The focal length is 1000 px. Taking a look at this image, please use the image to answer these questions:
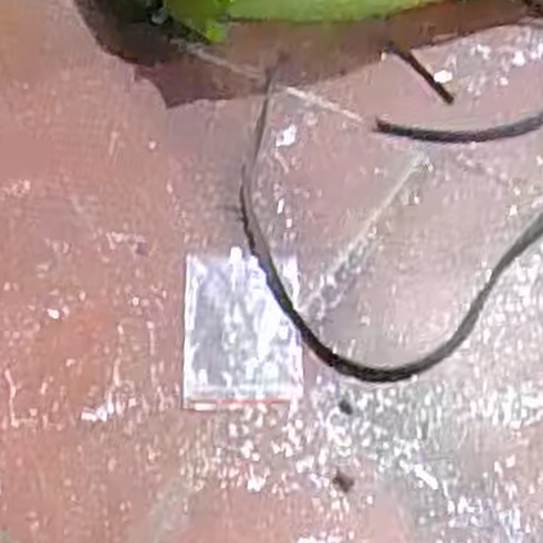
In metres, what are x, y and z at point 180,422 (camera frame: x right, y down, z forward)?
(-0.052, 0.087, 0.569)

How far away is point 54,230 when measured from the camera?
664 mm

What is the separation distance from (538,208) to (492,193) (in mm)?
33

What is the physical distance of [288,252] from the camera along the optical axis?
0.661 metres

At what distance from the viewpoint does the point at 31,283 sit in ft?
2.082

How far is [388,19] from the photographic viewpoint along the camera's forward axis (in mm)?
826

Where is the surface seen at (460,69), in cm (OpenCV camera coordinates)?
(14.6, -15.6, 79.3)

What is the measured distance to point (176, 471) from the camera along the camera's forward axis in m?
0.547

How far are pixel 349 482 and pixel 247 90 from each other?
1.113ft

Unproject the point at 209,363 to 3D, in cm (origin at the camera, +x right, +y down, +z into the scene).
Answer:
(-3.7, 5.5, 59.5)

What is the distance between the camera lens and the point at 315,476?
55.1cm

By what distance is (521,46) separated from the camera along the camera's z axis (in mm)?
814

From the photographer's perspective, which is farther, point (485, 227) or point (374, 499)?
point (485, 227)

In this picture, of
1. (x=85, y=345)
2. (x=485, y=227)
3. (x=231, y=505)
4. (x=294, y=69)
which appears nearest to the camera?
(x=231, y=505)

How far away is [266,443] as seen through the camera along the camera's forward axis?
0.562 meters

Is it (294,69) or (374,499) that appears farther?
(294,69)

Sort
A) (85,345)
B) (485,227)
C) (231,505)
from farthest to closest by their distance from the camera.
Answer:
(485,227) → (85,345) → (231,505)

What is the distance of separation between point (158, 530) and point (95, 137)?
1.033 feet

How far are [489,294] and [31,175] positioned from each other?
1.050ft

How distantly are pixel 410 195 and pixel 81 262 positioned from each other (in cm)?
23.0

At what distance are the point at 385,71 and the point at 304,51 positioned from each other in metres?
0.066

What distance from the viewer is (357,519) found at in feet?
1.754

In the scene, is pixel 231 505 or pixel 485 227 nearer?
pixel 231 505
